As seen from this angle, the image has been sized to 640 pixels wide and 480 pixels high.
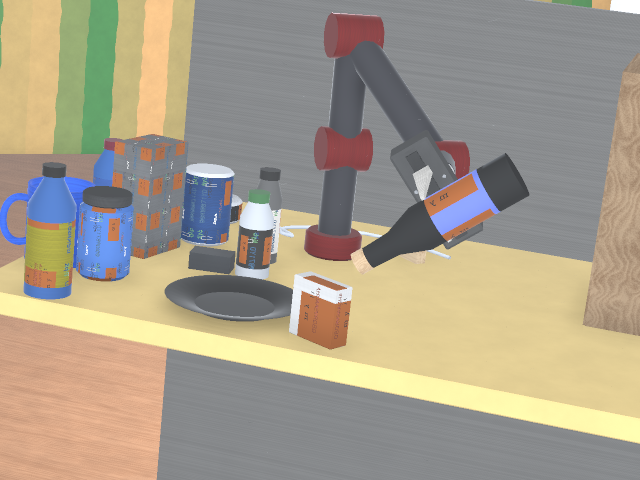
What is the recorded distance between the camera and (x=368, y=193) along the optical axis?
2.524m

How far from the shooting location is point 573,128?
2.400m

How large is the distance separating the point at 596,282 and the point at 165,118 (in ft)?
12.277

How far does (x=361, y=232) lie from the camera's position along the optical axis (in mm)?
2322

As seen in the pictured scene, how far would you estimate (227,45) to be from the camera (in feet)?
8.316

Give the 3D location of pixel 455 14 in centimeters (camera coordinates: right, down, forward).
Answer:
(22.3, -37.1, 241.1)

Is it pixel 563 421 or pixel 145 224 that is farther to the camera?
pixel 145 224

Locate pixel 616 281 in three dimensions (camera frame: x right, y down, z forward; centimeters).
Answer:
(39.6, 5.5, 195.9)

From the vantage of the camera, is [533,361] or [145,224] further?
[145,224]

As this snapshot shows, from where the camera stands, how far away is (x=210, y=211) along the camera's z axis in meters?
2.152

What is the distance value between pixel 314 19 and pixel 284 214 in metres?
0.345

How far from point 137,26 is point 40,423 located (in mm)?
2646

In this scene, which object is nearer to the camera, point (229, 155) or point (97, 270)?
point (97, 270)

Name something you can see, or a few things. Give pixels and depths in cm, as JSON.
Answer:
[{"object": "jar", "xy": [105, 233], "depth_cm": 193.1}, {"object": "bottle", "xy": [255, 236], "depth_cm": 201.6}]

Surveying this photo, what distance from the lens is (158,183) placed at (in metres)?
2.063

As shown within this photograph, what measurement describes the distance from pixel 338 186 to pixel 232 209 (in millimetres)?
221

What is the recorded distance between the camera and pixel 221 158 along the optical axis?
101.79 inches

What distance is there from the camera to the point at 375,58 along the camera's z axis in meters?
2.088
